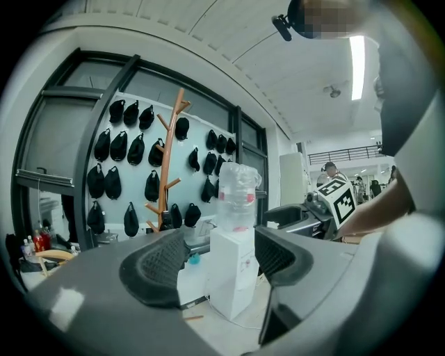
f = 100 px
**Compute the depth of the spot at pixel x=248, y=255 in camera coordinates.
(1) 23.3 inches
(2) 8.4 inches
(3) 11.8 inches
(4) 16.6 inches**
1

**How far is it from the spot at pixel x=202, y=150 over to the stand at x=167, y=166?
(1) 59.7 inches
(2) 108.2 inches
(3) 32.9 inches**
3

**the depth at the stand at x=167, y=166?
(1) 17.5 inches
(2) 27.2 inches
(3) 42.3 inches
(4) 65.7 inches**
1

